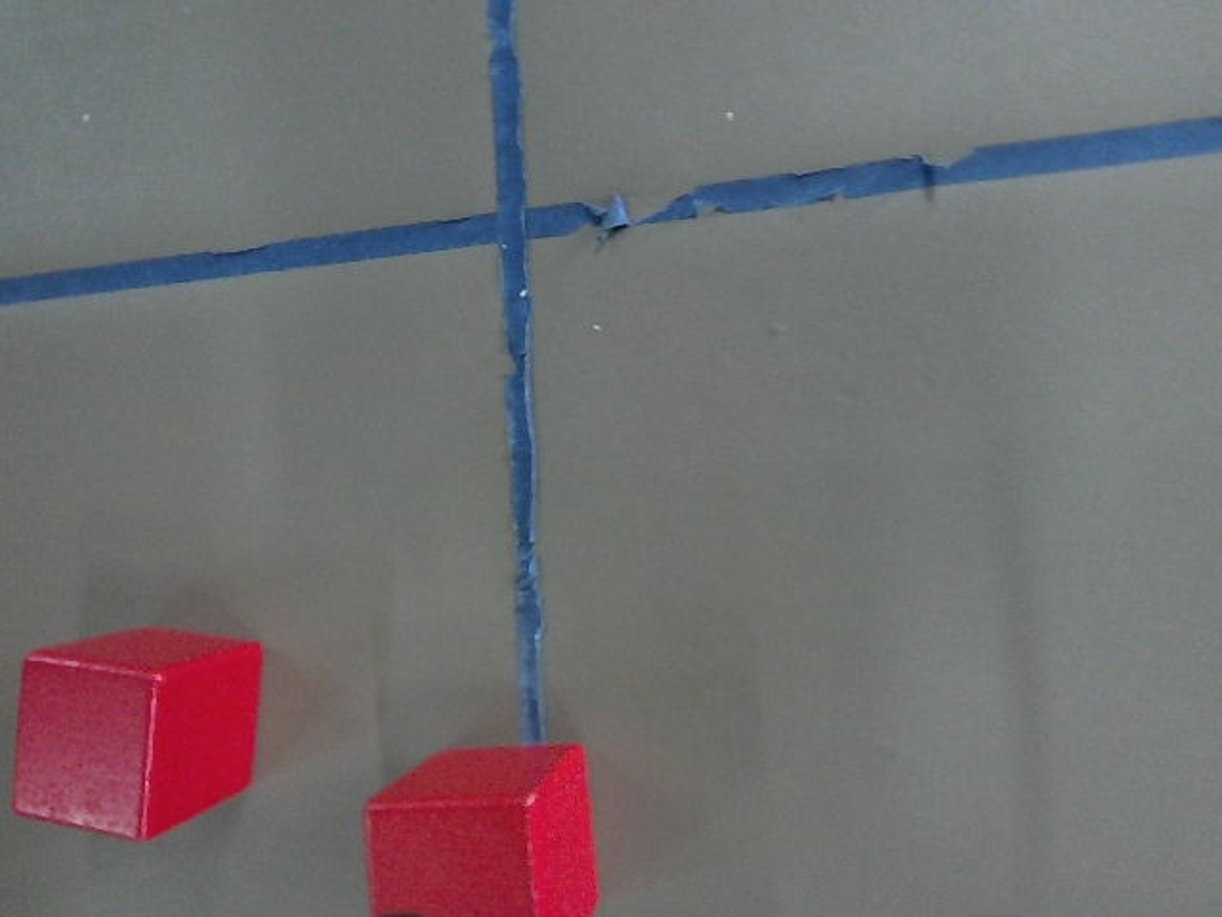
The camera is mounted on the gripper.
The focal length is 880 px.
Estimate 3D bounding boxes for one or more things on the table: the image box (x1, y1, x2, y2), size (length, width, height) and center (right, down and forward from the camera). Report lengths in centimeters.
1. red cube: [13, 629, 262, 841]; [5.0, 4.8, 5.2]; [-14.5, 8.2, 27.9] cm

